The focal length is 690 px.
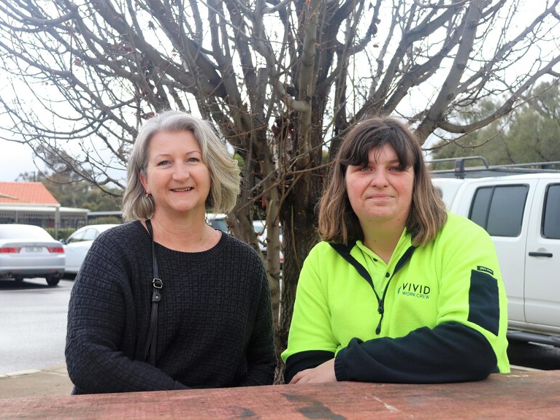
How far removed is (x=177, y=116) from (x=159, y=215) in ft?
1.23

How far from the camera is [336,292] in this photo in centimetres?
237

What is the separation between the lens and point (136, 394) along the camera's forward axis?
5.13 feet

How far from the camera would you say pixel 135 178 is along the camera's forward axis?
104 inches

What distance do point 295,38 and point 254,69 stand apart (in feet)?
1.19

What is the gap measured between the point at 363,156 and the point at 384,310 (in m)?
0.52

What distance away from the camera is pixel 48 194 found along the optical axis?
4465cm

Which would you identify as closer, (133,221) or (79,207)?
(133,221)

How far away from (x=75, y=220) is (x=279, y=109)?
147ft

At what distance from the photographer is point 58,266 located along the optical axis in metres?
16.1

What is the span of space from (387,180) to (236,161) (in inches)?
27.0

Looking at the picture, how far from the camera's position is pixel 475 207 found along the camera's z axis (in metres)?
7.75

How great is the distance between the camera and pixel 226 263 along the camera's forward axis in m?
2.58

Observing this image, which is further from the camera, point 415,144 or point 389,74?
point 389,74

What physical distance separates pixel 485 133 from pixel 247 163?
78.3 feet

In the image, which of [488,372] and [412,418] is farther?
[488,372]

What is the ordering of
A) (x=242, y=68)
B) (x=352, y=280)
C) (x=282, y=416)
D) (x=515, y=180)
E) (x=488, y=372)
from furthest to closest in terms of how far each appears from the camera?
(x=515, y=180) → (x=242, y=68) → (x=352, y=280) → (x=488, y=372) → (x=282, y=416)

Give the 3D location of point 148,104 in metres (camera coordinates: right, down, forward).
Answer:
(-0.71, -0.57, 3.77)

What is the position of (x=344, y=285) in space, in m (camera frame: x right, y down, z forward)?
(0.22, 0.26, 2.38)

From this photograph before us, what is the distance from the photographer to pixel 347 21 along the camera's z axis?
12.9 feet

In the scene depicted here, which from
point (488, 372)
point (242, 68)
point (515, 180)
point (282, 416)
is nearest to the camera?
point (282, 416)

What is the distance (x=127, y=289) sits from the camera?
2.30 m

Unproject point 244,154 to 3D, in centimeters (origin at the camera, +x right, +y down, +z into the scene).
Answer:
(-20, -32, 396)
